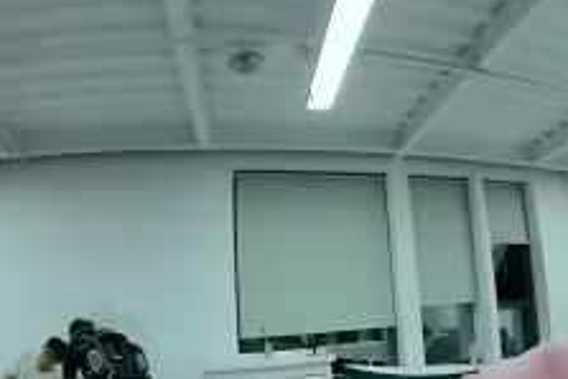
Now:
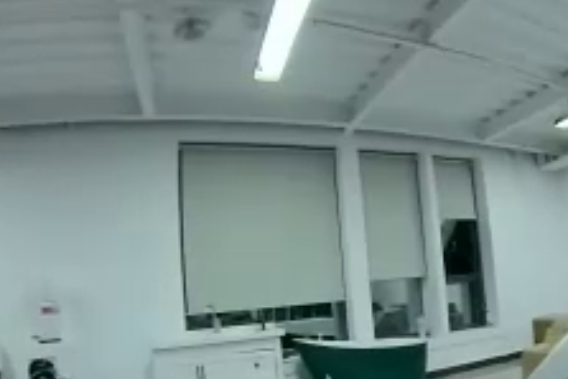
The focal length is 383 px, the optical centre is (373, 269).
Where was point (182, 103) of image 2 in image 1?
[236, 132]
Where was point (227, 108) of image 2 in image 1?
[280, 136]
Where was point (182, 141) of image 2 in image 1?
[236, 169]
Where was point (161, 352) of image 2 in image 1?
[214, 375]
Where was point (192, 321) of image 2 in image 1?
[244, 345]
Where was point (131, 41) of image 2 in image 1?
[186, 74]
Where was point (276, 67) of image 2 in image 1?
[327, 97]
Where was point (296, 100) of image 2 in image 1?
[347, 128]
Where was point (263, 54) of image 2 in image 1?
[315, 85]
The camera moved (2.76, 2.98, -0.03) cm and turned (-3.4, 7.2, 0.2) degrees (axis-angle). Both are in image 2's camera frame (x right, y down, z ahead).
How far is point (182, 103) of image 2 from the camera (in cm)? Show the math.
Match in image 1: (236, 132)
Lens distortion: too large to triangulate
Estimated depth ≈ 305.6 cm
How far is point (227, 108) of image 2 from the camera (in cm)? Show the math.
Match in image 1: (280, 136)
Lens distortion: too large to triangulate
Estimated depth ≈ 322.7 cm
